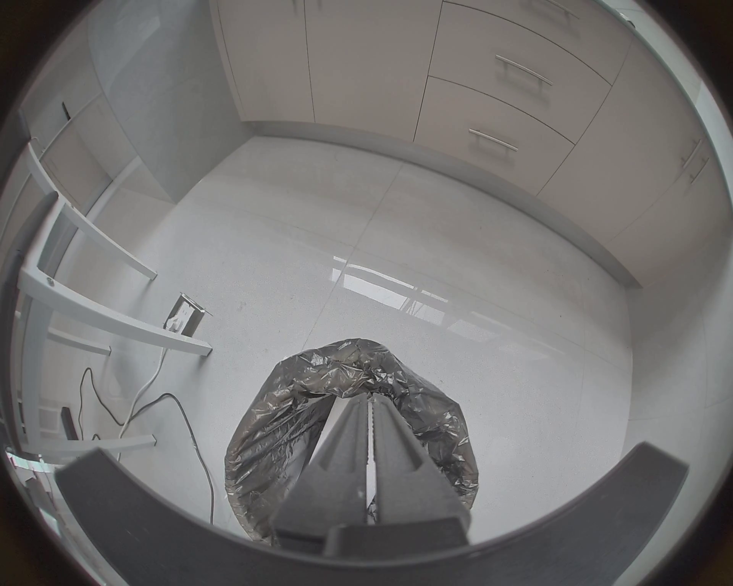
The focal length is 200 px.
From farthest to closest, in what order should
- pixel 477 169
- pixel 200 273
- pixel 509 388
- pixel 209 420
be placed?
pixel 477 169
pixel 200 273
pixel 509 388
pixel 209 420

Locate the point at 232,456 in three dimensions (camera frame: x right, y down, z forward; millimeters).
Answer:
(-117, 142, 120)

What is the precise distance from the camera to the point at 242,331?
407 mm

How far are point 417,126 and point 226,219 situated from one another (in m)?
0.672

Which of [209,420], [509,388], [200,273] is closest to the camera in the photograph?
[209,420]

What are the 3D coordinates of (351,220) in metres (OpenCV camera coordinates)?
(-0.043, -0.206, 0.540)

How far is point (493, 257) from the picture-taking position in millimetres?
520

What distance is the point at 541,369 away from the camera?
398mm

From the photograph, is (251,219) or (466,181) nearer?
(251,219)

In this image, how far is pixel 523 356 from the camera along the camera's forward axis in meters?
0.411

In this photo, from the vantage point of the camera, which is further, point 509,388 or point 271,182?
point 271,182

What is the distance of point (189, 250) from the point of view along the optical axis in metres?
0.484

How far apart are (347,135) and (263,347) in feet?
2.579

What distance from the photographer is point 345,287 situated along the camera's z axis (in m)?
0.462

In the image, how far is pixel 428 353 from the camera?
16.22 inches

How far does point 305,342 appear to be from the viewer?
408 millimetres

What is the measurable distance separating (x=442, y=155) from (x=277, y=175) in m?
0.590

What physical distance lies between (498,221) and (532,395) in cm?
54.8

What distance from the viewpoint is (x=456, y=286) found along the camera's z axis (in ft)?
1.564

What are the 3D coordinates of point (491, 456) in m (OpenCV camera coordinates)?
(0.284, 0.369, 0.320)

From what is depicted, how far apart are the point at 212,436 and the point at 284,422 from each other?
370 millimetres

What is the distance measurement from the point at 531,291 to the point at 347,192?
0.644 metres

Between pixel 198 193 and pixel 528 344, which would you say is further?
pixel 198 193
